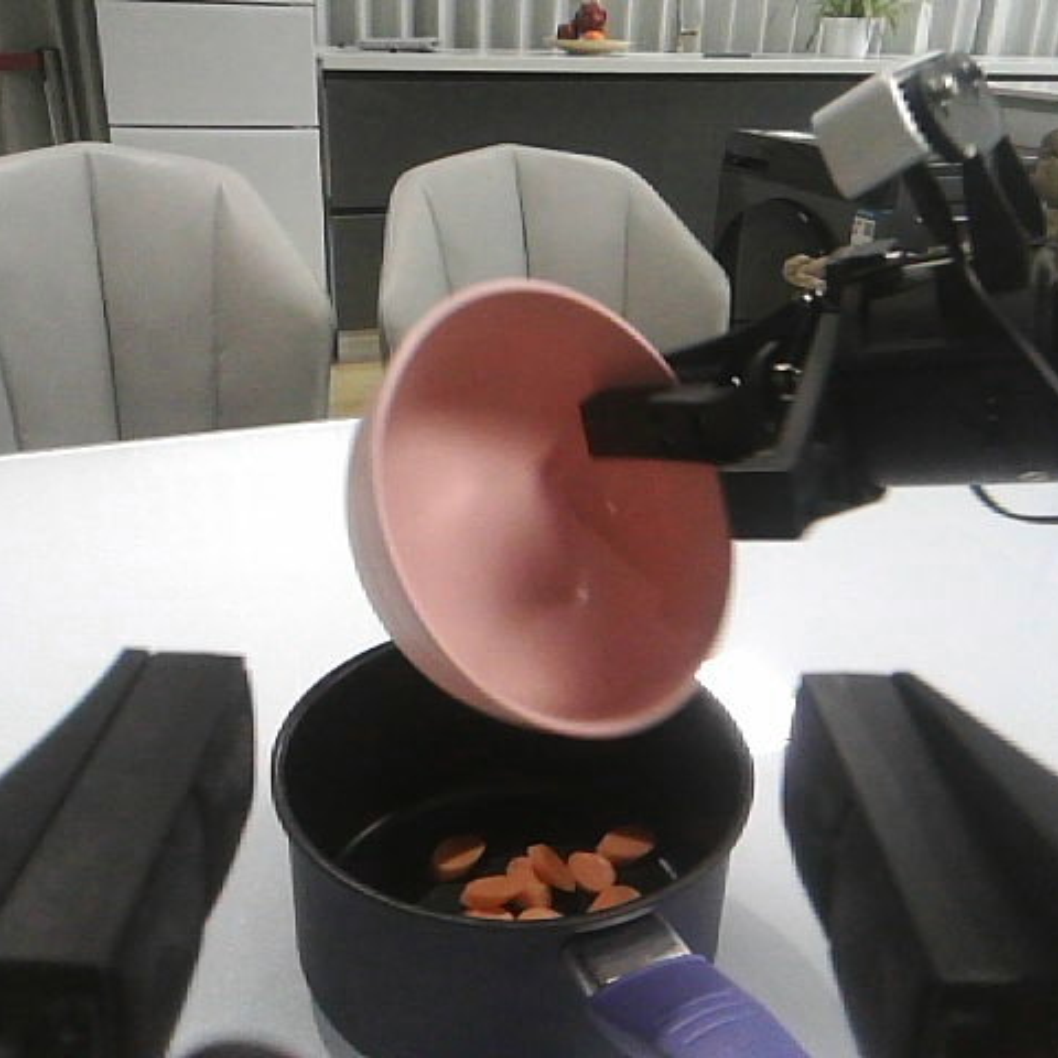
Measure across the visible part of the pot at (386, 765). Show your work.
True size: about 13.8 cm
Edges: (289, 850), (728, 850)
Size in pixels = 728 - 289 = 439 px
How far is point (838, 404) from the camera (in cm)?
29.4
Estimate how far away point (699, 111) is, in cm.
305.5
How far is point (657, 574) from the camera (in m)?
0.345
